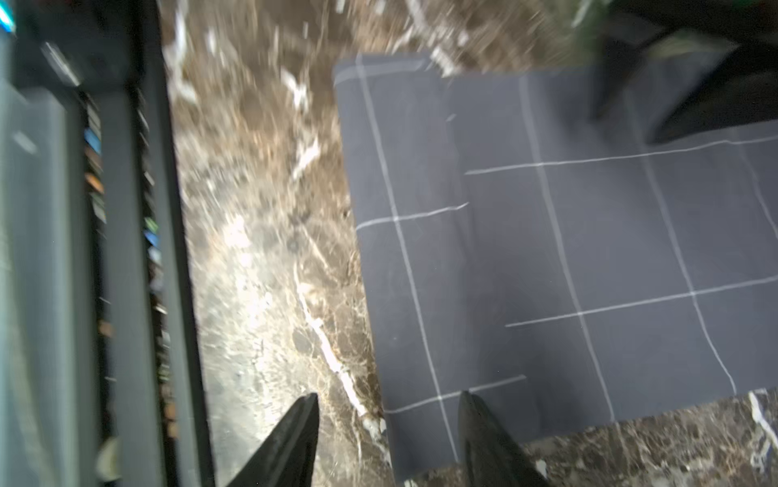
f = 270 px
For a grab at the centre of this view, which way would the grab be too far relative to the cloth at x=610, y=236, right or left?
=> left
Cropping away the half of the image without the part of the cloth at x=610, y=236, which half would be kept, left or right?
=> right
